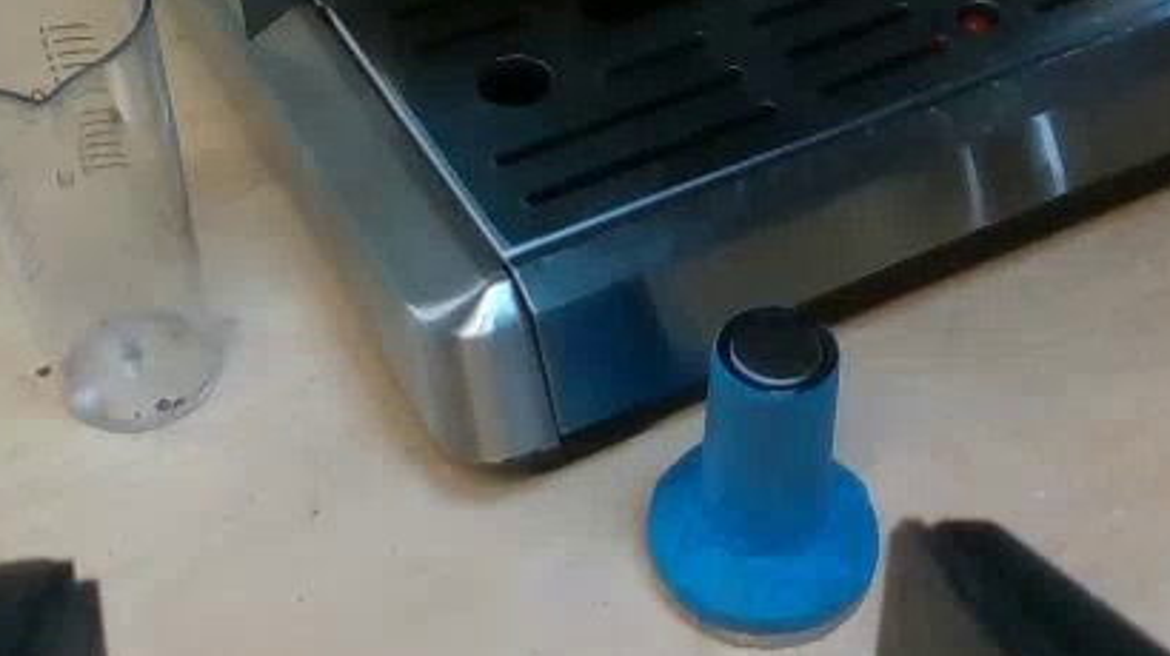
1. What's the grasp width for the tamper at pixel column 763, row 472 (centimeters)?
4
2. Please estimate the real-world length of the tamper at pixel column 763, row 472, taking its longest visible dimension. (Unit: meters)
0.07
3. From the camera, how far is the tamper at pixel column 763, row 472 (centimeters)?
35
